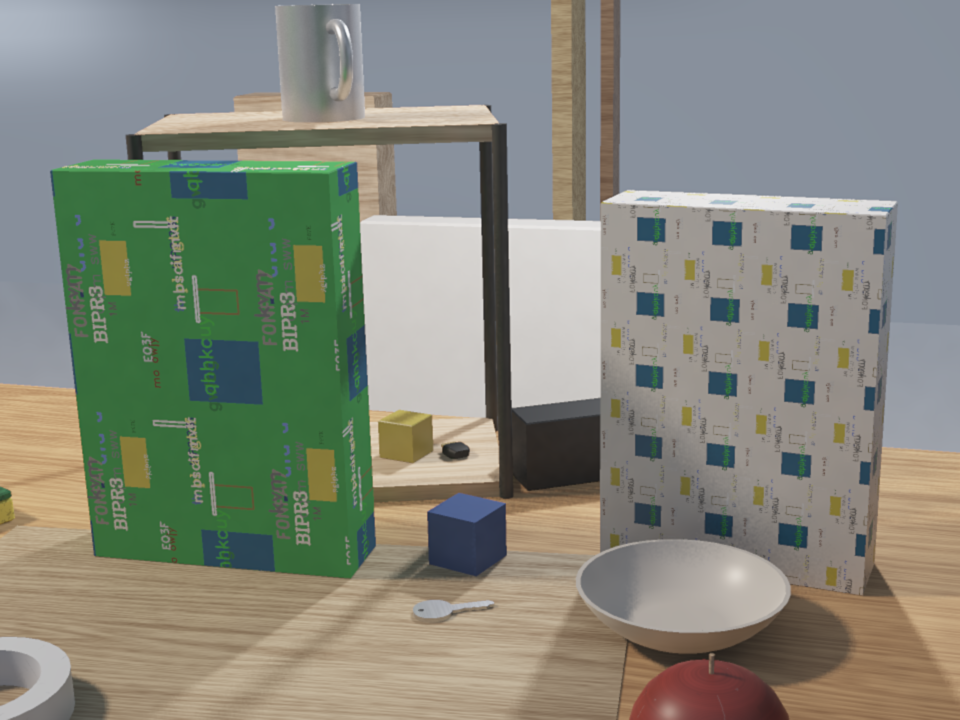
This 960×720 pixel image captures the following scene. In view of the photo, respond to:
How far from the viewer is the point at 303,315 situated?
88.0 centimetres

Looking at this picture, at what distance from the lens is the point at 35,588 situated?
3.035ft

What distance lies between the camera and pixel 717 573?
2.894 feet

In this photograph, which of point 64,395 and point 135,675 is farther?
point 64,395

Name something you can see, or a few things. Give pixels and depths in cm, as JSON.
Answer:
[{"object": "cube", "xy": [467, 534], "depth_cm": 92.2}, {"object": "bowl", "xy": [683, 593], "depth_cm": 88.0}]

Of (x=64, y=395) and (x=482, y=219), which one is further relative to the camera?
(x=64, y=395)

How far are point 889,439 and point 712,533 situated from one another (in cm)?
305.9

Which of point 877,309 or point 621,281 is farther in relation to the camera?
point 621,281

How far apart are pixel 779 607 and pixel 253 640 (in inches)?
13.21

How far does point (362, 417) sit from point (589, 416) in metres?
0.229

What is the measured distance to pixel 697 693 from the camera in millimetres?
628

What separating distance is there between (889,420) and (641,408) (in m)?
3.252

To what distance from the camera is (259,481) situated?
0.923m

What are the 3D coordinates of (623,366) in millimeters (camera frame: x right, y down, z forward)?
(101, 5, 913)

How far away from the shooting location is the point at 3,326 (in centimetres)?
537.7

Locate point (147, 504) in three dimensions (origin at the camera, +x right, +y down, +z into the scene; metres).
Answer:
(-0.244, 0.106, 0.951)

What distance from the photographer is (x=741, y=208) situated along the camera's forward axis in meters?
0.851

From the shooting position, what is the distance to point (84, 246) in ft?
2.971
